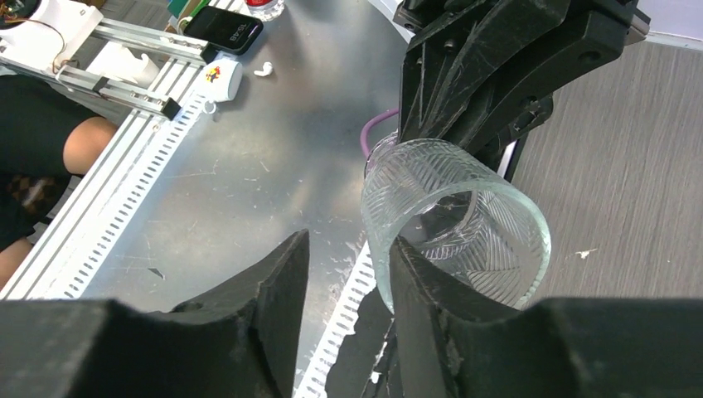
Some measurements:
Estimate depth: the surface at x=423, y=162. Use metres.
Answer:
0.155 metres
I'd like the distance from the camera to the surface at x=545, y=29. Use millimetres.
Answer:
138 millimetres
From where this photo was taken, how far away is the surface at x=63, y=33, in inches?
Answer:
24.5 inches
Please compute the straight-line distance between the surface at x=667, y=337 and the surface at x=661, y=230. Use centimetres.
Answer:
49.0 centimetres
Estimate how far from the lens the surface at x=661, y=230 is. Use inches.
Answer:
15.8 inches
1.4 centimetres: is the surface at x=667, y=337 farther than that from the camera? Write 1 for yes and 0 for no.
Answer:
1
